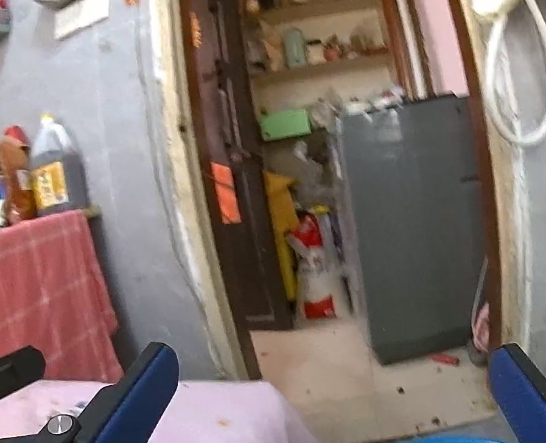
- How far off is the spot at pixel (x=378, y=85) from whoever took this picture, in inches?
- 76.3 inches
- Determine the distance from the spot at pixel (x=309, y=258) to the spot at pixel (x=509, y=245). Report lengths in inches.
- 41.1 inches
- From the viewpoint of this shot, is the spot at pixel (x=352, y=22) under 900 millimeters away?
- no
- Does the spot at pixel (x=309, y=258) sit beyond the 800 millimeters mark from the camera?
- yes
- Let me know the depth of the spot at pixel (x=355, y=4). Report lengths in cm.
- 184.7 centimeters
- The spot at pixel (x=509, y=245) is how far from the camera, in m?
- 0.724 meters
